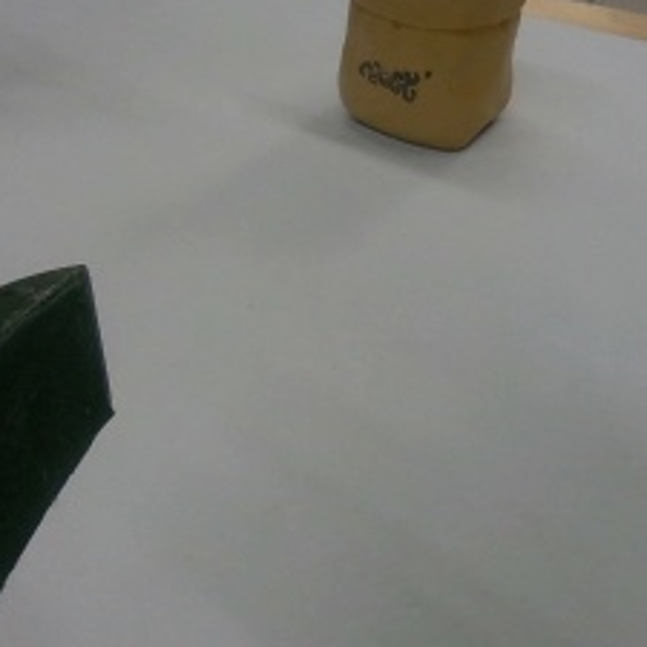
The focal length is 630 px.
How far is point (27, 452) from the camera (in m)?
0.070
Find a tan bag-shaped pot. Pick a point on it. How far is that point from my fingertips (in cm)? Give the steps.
Where the fingertips would meet: pixel (419, 338), depth ≈ 11.2 cm
Tan bag-shaped pot: pixel (424, 79), depth ≈ 27.9 cm
Ahead = object depth − fingertip depth = 27.9 − 11.2 = 16.7 cm
Right of the fingertips ≈ 1.5 cm
Down from the fingertips ≈ -10.6 cm
Distance = √(ahead² + right² + down²) = √(16.7² + 1.5² + (-10.6)²) = 19.8 cm
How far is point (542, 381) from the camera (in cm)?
19.9
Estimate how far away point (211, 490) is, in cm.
17.7
